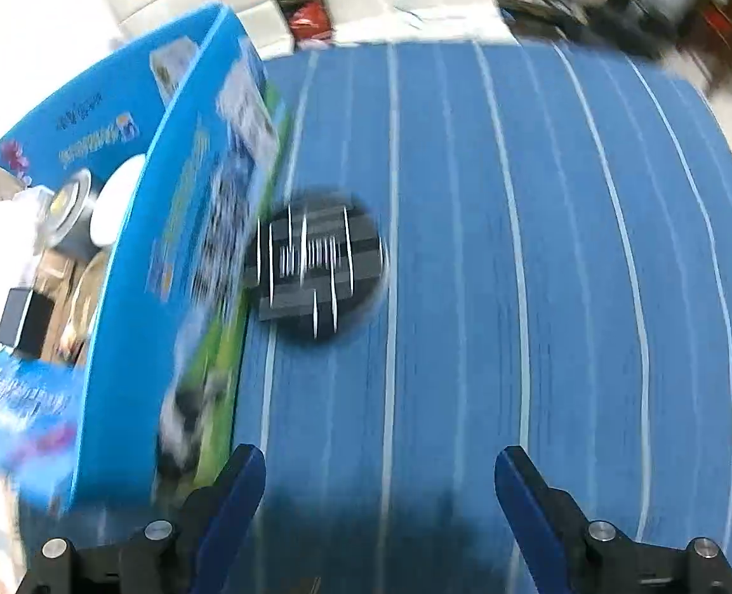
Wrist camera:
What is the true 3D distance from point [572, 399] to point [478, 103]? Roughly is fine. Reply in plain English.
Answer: roughly 200 mm
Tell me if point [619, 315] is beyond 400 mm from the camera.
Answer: No
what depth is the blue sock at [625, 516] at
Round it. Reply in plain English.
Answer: This photo doesn't show any blue sock.
